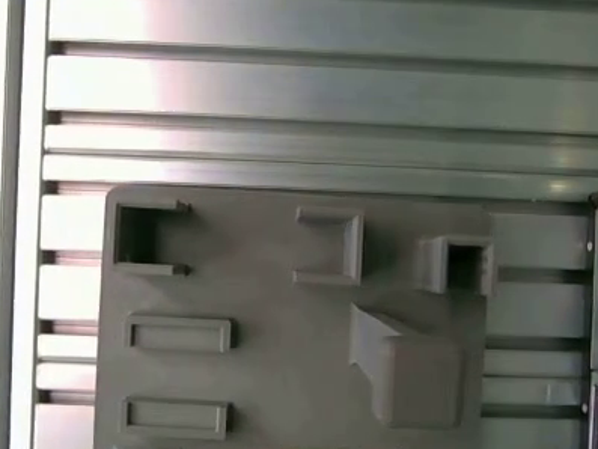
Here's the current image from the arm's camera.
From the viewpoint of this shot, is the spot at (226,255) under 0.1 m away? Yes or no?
no
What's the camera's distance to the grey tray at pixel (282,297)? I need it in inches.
Roughly 13.1 in from the viewpoint.
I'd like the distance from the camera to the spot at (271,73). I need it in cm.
34.7 cm from the camera.
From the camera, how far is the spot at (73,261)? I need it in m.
Estimated at 0.342 m.
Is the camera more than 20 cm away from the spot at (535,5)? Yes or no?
yes
